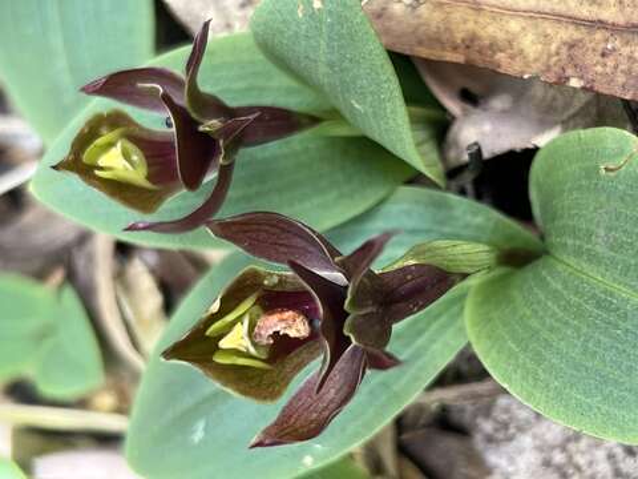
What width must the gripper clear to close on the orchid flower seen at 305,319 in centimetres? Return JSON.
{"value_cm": 2.0}
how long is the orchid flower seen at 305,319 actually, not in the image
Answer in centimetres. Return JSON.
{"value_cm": 2.9}
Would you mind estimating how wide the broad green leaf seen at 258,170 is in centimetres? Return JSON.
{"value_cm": 2.4}
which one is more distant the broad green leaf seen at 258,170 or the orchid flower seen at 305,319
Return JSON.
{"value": "broad green leaf"}
